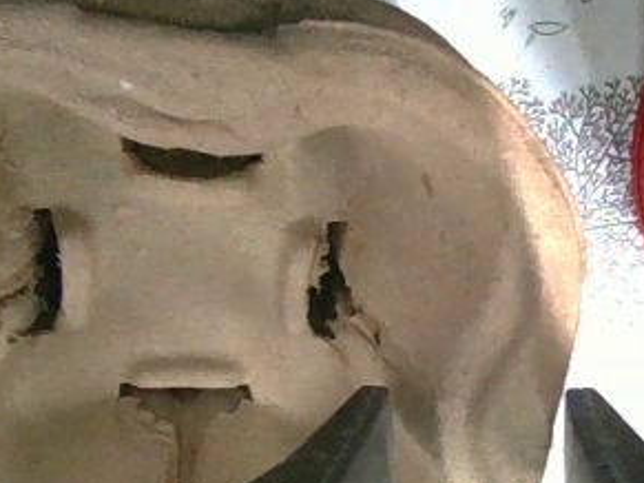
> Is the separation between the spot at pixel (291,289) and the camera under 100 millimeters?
no
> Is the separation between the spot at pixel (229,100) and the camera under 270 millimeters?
yes
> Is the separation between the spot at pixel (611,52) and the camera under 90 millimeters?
no
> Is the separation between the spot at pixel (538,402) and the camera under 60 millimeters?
no
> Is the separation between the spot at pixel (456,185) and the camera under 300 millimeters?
yes
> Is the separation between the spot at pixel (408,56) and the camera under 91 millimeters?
no
